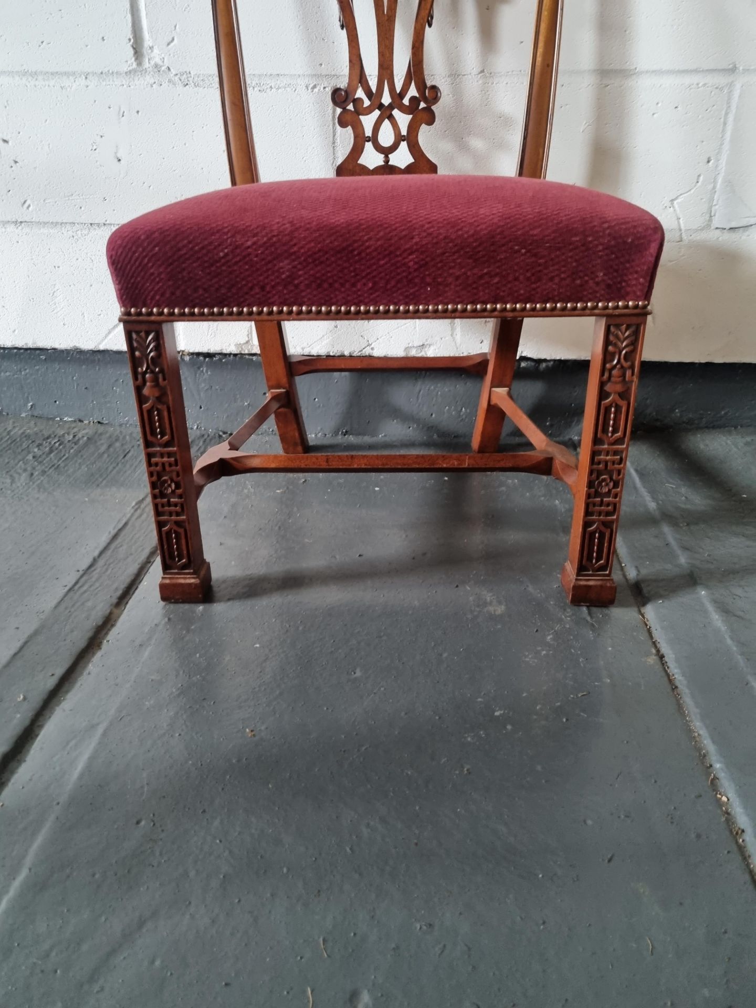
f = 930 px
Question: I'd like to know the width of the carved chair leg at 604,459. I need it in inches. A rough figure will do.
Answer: 2 inches

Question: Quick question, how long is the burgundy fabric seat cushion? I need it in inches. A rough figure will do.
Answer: 22 inches

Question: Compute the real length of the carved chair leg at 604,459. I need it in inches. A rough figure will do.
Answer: 13 inches

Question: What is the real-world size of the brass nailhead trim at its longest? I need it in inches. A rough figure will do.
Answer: 21 inches

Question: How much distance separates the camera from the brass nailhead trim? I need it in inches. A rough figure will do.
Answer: 38 inches

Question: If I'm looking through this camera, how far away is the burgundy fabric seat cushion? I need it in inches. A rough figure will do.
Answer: 37 inches

